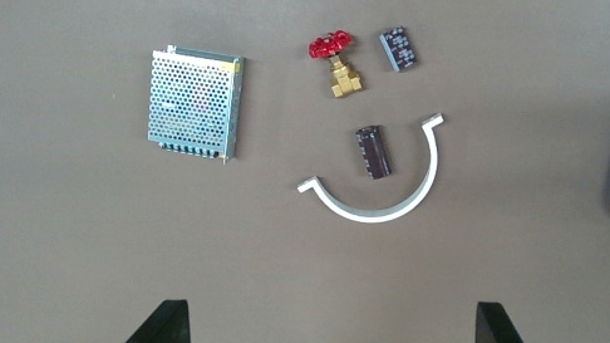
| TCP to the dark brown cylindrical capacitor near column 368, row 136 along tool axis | 43.1cm |
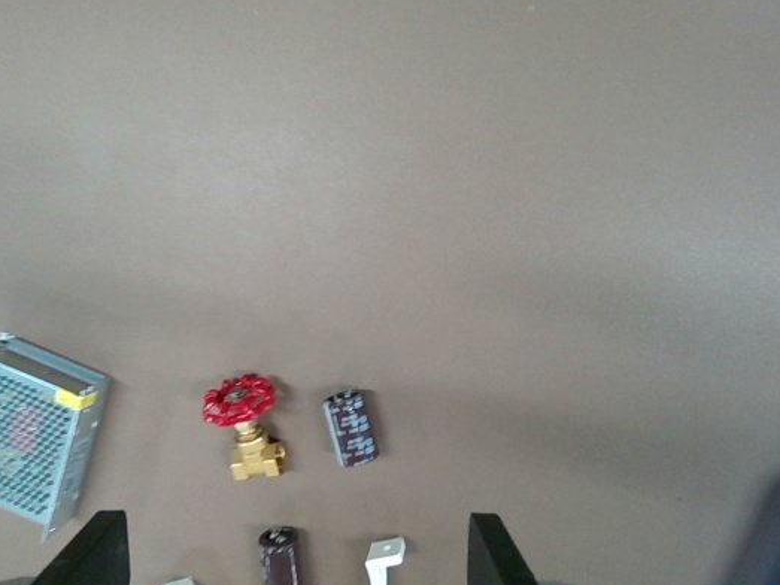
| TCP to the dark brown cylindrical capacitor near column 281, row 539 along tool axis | 25.2cm |
